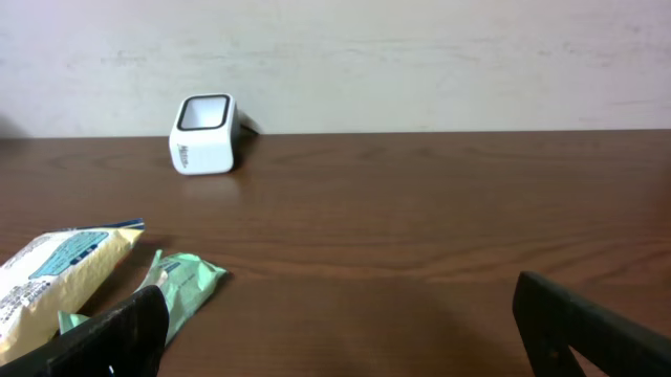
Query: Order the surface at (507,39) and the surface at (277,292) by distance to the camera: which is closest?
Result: The surface at (277,292) is nearer the lens.
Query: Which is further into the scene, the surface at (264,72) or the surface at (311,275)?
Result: I think the surface at (264,72).
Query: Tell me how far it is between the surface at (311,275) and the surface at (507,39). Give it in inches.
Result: That's roughly 18 in.
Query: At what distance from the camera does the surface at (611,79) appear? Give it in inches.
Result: Depth: 20 in.
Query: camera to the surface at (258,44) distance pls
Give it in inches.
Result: 21 in, roughly.
